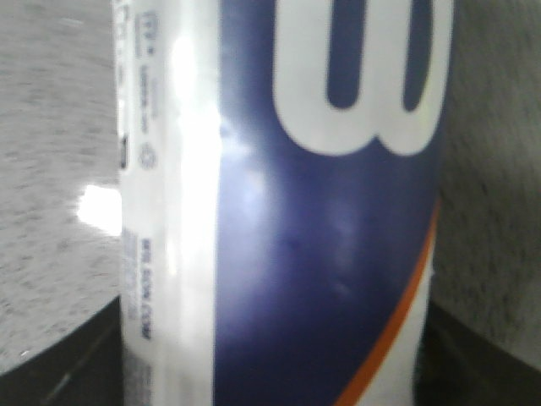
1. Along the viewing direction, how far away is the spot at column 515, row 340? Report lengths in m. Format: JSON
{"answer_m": 0.168}
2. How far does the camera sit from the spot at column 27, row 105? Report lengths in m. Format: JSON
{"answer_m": 0.184}
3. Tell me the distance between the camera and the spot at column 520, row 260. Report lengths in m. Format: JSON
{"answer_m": 0.166}
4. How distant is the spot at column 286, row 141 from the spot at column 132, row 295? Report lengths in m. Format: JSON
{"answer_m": 0.038}
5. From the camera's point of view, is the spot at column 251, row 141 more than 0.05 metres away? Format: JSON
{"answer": true}
